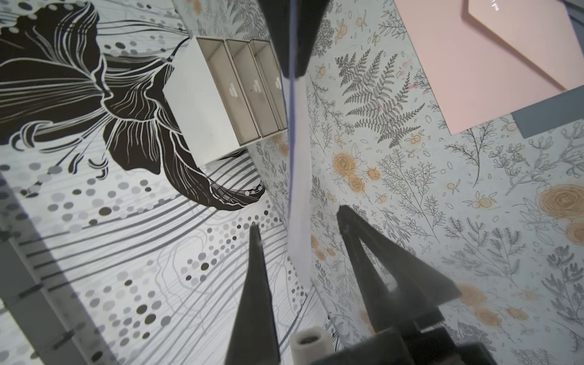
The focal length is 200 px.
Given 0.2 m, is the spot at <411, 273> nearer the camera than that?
Yes
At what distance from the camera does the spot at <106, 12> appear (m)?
0.433 m
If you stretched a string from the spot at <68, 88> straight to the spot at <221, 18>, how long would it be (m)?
0.307 m
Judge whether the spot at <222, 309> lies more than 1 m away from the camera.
No
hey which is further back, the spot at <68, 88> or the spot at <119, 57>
The spot at <119, 57>
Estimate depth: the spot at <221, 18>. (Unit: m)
0.428 m
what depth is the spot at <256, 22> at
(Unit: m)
0.381 m
